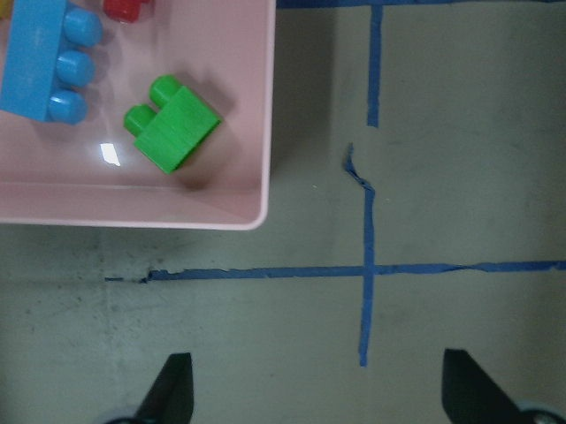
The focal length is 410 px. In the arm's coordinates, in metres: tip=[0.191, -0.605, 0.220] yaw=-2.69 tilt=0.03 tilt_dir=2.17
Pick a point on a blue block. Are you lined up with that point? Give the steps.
Blue block: at (46, 64)
Spot straight below the gripper: (297, 239)
Error right in the picture ≈ -0.191 m
Error up in the picture ≈ 0.152 m
Picture right, in the arm's axes = (cos(yaw), sin(yaw)) = (cos(-2.69), sin(-2.69)) = (-0.900, -0.436)
Picture up, in the arm's axes = (-sin(yaw), cos(yaw)) = (0.436, -0.900)
Move = error right × picture right + error up × picture up = -0.191 × (-0.900, -0.436) + 0.152 × (0.436, -0.900) = (0.238, -0.054) m
Goal = tip + move = (0.191, -0.605) + (0.238, -0.054) = (0.429, -0.659) m
Length of the move = √(0.238² + (-0.054)²) = 0.244 m
Lined up (within 0.02 m)? 0.244 ≥ 0.02, so no
